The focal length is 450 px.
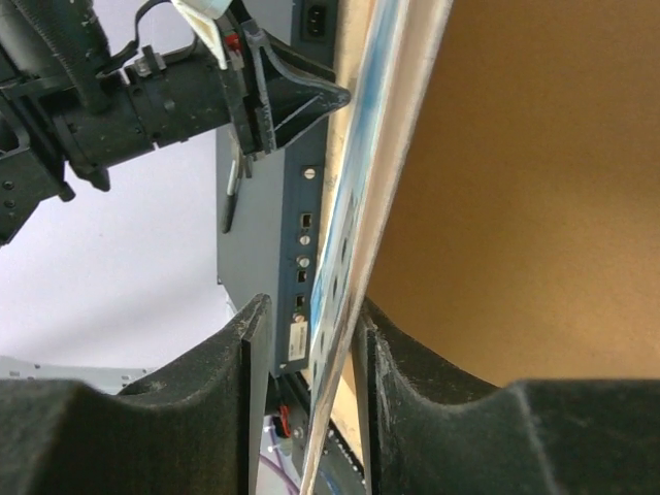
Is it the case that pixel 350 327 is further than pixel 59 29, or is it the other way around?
pixel 59 29

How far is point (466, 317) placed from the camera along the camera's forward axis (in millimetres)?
275

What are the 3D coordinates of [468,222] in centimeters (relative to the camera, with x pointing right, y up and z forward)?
(8.1, 1.5, 26.6)

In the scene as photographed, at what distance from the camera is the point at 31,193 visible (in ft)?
0.901

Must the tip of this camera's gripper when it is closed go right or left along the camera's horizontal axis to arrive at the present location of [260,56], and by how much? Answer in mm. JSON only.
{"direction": "left", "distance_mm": 37}

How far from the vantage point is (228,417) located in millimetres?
67

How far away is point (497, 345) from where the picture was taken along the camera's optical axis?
0.254 m

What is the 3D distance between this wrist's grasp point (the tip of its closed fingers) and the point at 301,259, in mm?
314

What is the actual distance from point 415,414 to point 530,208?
0.202 metres

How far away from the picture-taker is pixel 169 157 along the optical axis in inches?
27.88

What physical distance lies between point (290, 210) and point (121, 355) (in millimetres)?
547

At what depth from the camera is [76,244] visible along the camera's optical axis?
2.285 feet

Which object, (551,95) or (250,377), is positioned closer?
(250,377)

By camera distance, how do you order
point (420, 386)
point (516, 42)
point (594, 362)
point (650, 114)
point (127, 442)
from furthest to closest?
point (516, 42) > point (594, 362) > point (650, 114) > point (420, 386) > point (127, 442)

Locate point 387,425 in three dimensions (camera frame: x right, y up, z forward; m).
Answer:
(0.009, -0.027, 0.067)

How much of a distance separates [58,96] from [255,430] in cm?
25.9

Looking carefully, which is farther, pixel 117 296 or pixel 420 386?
pixel 117 296

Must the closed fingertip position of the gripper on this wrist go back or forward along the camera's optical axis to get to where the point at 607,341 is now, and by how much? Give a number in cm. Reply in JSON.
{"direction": "forward", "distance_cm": 4.7}

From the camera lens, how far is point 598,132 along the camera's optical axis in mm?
193

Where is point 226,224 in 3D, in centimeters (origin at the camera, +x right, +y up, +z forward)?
(-14.5, 3.2, 62.2)

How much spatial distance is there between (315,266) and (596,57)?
1.083 ft

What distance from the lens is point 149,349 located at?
2.688 feet

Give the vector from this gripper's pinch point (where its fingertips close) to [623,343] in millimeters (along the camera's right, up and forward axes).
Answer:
(130, -23, 41)

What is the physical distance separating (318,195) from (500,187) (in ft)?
0.754

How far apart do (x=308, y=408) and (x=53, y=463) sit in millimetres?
530

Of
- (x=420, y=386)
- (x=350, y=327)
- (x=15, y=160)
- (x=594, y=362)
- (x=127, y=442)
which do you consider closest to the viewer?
(x=127, y=442)

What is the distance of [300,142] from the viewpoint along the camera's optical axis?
41.9 centimetres
